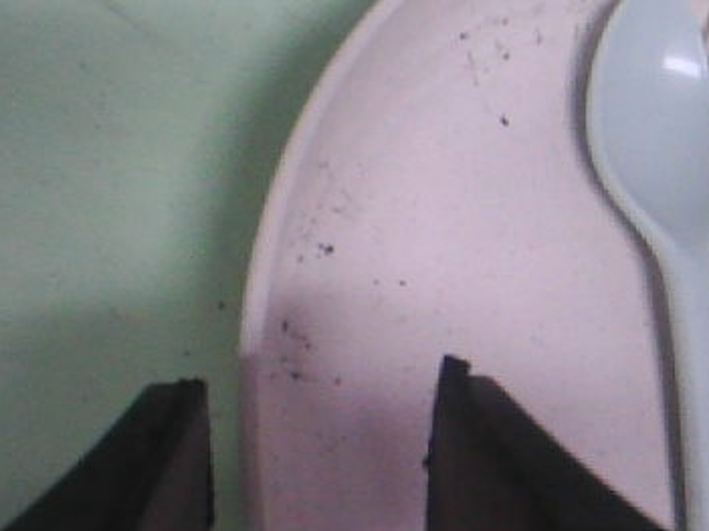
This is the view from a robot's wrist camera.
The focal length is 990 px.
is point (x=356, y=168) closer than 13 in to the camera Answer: Yes.
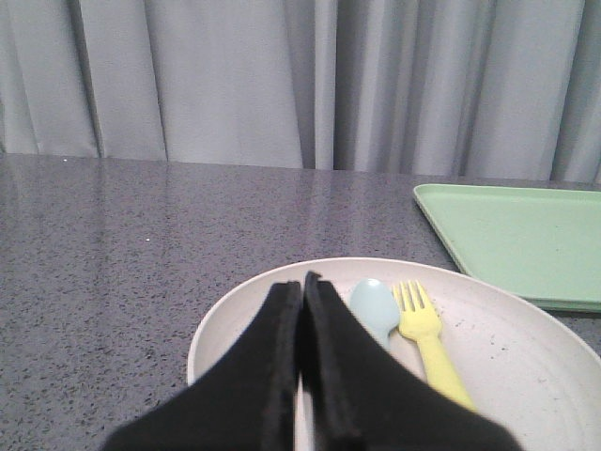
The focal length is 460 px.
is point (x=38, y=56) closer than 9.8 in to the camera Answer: No.
